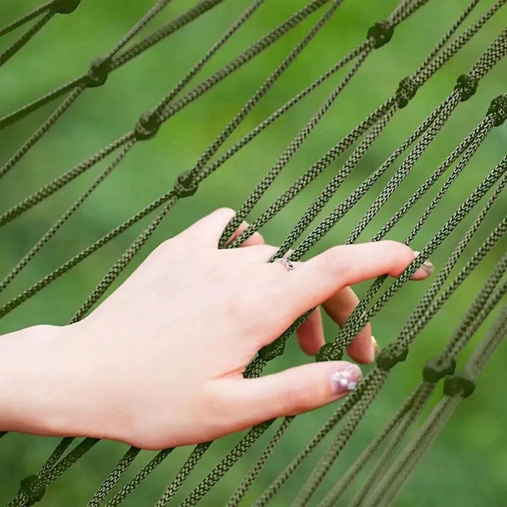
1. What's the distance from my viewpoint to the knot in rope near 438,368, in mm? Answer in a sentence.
Relative to the camera, the knot in rope near 438,368 sits at a depth of 430 mm.
